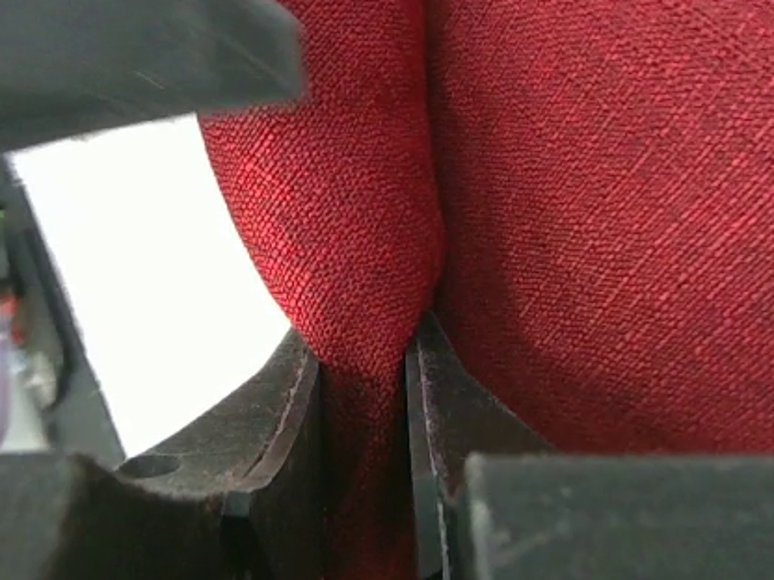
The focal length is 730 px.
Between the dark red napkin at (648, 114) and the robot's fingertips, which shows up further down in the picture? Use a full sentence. In the picture, the robot's fingertips appear further down.
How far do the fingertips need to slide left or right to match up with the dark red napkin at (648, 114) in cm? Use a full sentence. The lateral shift required before the jaws line up with the dark red napkin at (648, 114) is 4.1 cm right.
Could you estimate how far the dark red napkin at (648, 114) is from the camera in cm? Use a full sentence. The dark red napkin at (648, 114) sits 10.3 cm from the camera.
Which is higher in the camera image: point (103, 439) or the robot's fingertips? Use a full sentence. In the camera image, the robot's fingertips appear higher than point (103, 439).
